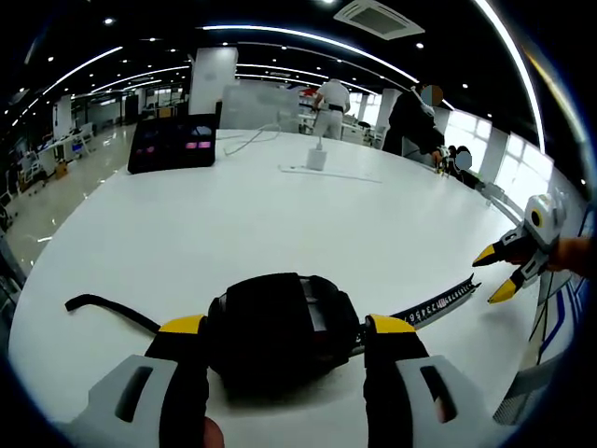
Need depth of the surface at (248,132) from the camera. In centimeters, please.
~85.4cm
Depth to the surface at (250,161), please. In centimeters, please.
~48.4cm
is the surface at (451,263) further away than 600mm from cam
no
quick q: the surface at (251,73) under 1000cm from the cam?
yes
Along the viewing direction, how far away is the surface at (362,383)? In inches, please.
~4.4in
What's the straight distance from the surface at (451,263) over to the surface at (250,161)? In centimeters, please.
~50.4cm
